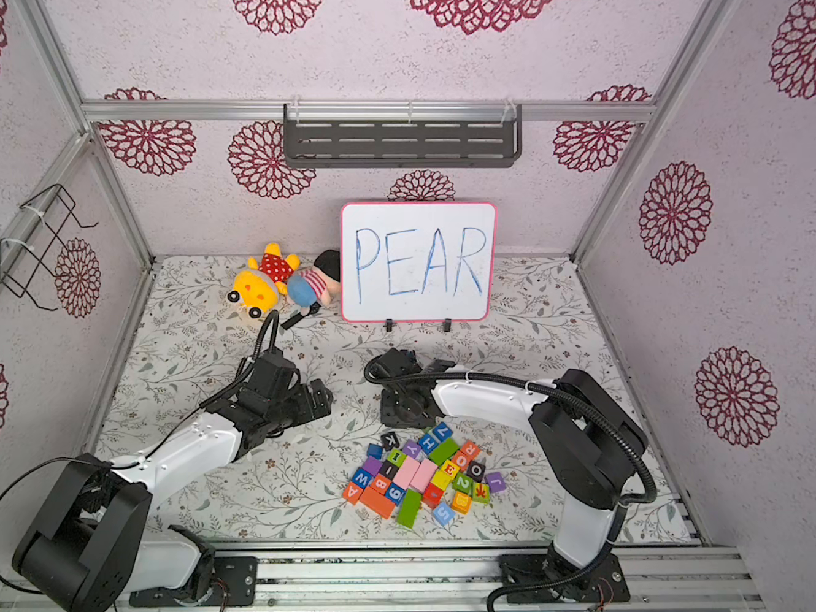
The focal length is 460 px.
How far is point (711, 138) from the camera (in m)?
0.842
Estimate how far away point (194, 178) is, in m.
1.088
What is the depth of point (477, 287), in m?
1.058
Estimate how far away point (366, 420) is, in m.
0.939
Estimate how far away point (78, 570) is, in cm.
42.0
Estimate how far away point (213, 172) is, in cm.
107.5
